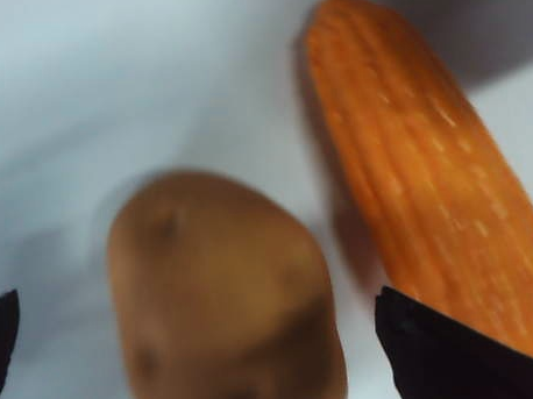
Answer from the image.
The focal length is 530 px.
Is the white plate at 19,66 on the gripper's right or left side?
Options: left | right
left
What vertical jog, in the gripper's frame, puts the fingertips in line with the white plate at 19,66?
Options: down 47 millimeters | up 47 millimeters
up 47 millimeters
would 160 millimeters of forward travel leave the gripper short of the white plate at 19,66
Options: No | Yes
No
